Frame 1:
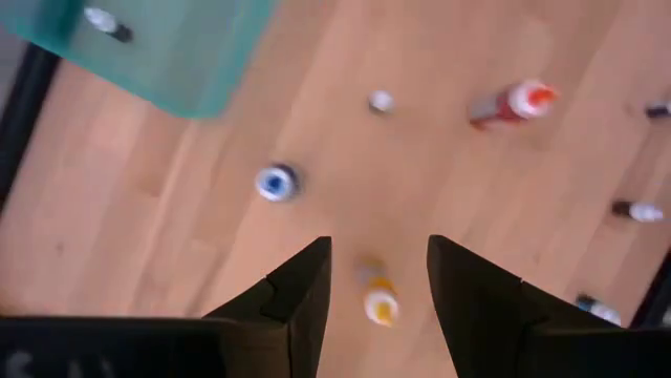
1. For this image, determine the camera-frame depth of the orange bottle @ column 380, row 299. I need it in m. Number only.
0.297
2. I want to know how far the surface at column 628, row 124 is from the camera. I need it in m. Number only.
0.400
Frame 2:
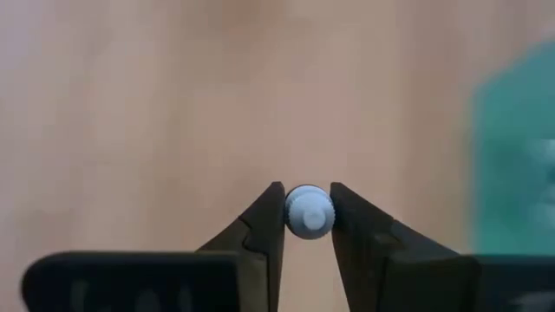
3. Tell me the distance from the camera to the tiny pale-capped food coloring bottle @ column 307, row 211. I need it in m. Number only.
0.088
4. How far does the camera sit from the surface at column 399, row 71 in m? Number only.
0.234
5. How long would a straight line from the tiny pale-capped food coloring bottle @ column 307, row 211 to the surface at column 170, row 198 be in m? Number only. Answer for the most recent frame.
0.139
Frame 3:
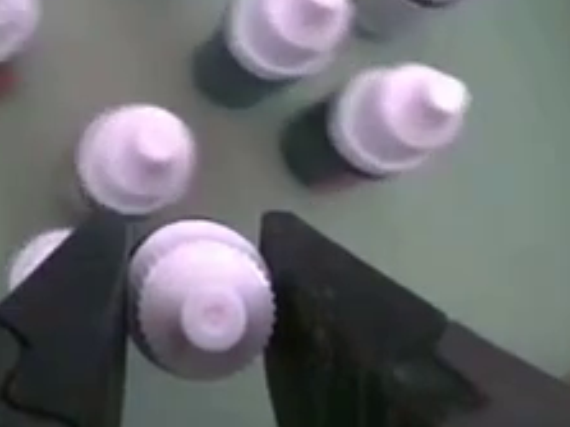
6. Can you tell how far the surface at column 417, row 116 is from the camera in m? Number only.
0.140
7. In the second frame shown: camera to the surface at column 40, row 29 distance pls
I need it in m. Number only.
0.200
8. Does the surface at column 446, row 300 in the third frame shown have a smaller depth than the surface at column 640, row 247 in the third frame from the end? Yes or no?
Yes.
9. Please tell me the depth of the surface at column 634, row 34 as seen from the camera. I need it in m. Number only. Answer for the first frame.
0.392
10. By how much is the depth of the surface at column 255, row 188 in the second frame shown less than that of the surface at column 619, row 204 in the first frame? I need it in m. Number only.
0.201
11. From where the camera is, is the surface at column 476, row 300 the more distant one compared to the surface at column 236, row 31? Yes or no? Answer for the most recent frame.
Yes.
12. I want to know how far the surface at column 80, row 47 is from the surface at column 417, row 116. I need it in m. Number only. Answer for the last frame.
0.066
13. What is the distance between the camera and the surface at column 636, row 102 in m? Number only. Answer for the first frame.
0.399
